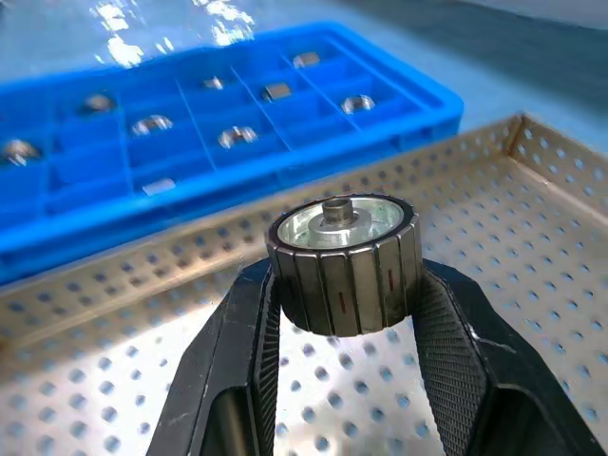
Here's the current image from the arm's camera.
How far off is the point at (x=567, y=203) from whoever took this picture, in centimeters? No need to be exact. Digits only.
27
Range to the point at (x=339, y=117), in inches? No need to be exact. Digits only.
12
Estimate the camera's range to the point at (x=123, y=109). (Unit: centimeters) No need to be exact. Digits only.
32
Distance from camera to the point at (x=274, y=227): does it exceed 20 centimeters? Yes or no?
No
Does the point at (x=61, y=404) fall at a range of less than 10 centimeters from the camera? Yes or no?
No
